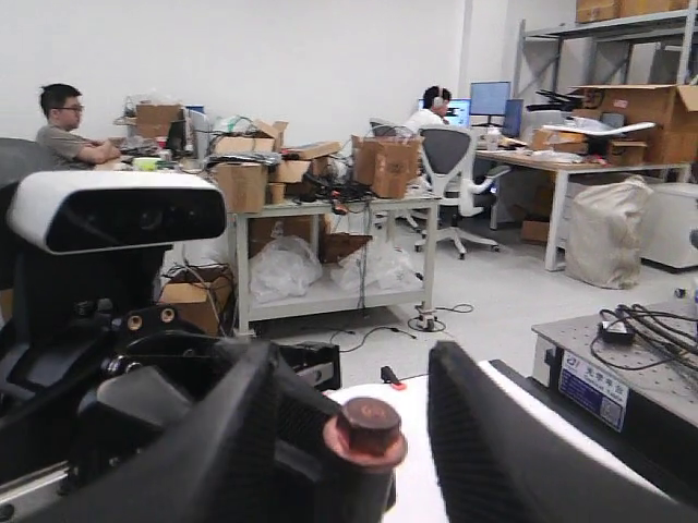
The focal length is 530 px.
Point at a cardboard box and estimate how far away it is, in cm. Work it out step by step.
Position in the image: (154, 119)
Opposite edges: (159, 105), (159, 135)
Size in the image = 135 - 105 = 30 px
True size ~ 20.0 cm
Distance = focal length * true size / size in the image = 530 * 20.0 / 30 = 353.3 cm
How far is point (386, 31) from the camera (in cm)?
435.3
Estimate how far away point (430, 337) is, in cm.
270.2
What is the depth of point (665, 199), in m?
3.363
